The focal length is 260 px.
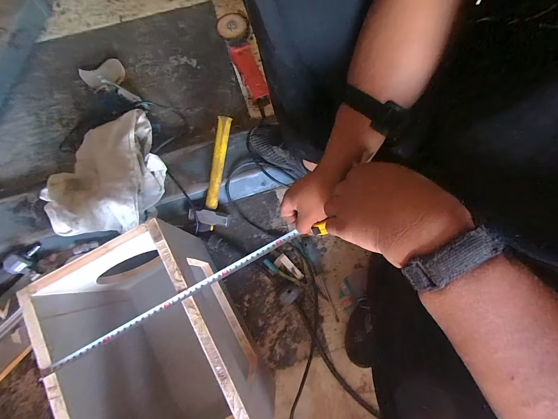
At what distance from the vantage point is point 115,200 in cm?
56.7

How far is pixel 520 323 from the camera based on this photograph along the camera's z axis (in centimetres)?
16.6

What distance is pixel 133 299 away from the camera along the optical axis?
0.627m

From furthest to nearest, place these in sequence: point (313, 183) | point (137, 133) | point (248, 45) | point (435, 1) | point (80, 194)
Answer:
point (248, 45) > point (137, 133) > point (80, 194) > point (313, 183) > point (435, 1)

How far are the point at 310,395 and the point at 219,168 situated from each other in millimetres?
604

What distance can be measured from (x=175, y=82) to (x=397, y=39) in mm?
737

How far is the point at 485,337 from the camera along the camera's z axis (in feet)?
0.568

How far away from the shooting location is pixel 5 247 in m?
0.639

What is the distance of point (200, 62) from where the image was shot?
830 millimetres

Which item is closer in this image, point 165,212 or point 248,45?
point 165,212

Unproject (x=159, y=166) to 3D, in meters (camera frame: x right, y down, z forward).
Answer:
(-0.301, -0.108, 0.652)

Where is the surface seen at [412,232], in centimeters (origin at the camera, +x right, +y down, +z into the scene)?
(10.4, 1.8, 20.0)

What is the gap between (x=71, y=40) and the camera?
2.771ft

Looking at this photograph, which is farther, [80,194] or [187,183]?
[187,183]

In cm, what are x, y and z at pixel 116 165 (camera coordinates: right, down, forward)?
(-38.7, -10.4, 61.7)

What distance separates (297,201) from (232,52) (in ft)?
2.036

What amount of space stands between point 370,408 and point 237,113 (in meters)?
0.840

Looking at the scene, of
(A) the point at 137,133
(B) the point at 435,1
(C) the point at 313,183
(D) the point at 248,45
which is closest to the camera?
(B) the point at 435,1

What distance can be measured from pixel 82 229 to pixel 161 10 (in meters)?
0.772

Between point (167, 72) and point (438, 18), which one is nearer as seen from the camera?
point (438, 18)

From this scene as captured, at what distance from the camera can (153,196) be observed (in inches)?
26.13

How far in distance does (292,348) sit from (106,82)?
0.887m

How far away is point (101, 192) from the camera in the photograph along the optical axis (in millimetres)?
581
